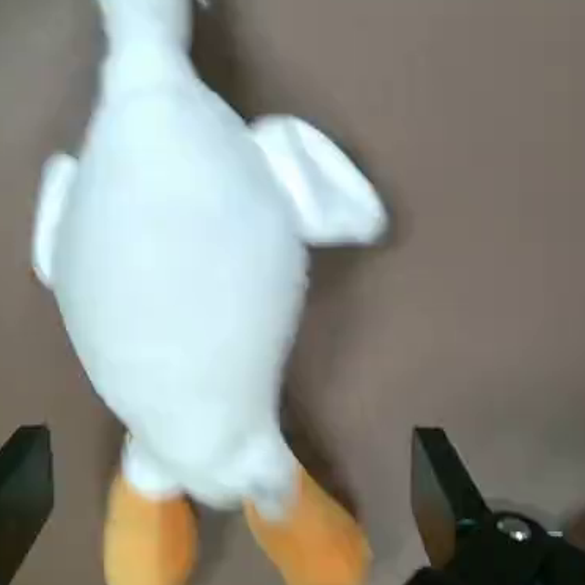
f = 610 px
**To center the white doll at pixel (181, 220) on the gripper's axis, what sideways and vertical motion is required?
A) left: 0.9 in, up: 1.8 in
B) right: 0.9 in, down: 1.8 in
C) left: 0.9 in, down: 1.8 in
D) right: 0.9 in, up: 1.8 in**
A)

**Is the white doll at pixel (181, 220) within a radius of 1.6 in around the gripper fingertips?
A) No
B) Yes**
A)

